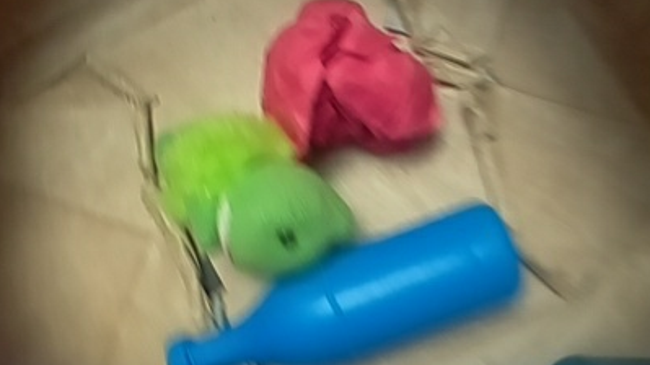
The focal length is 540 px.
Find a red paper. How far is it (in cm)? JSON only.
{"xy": [347, 83], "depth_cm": 15.1}
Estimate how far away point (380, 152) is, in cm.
17.9
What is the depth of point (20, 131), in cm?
19.5
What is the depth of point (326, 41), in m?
0.150
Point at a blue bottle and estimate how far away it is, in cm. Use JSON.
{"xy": [355, 294], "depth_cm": 15.4}
